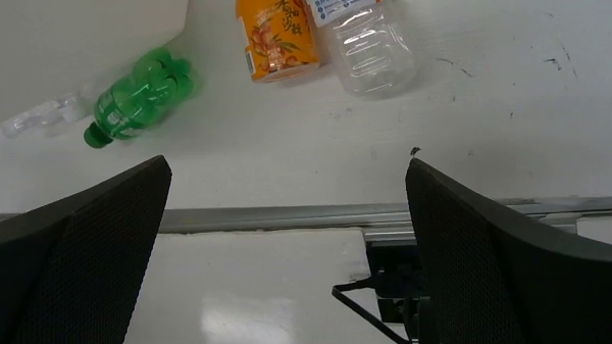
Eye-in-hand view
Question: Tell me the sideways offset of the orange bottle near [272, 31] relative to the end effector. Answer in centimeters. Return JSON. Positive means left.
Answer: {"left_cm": 2.0}

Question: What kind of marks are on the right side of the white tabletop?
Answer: Dark scuffs and scratches.

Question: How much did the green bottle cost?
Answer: Can't tell from the photo.

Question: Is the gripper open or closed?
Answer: Open.

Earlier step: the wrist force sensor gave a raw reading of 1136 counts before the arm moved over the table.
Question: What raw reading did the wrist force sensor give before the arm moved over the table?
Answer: The wrist force sensor gave a raw reading of 1136 counts.

